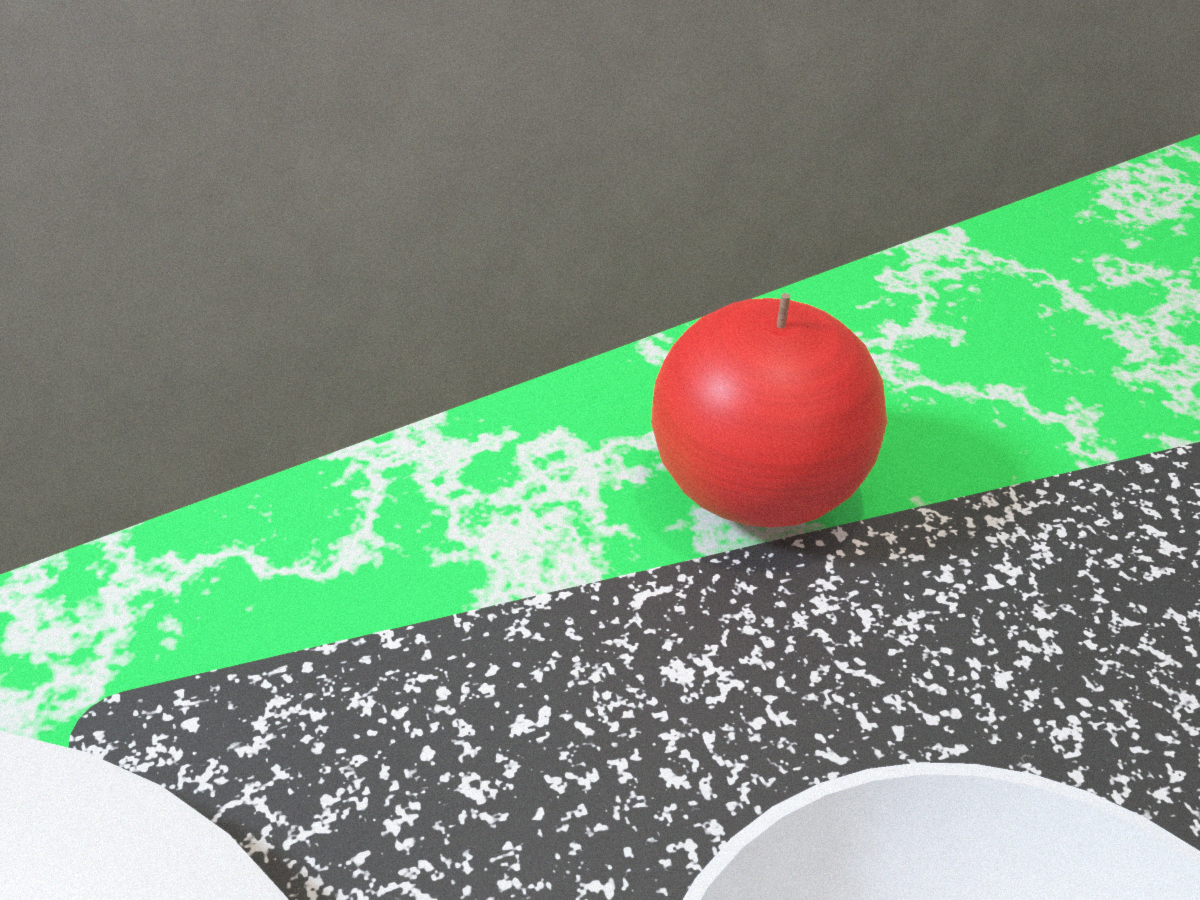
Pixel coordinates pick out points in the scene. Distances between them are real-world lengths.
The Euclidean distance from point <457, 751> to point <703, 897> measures nine centimetres.
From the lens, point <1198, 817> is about thirty-one centimetres away.
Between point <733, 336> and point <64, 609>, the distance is twenty centimetres.
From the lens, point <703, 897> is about twenty-five centimetres away.
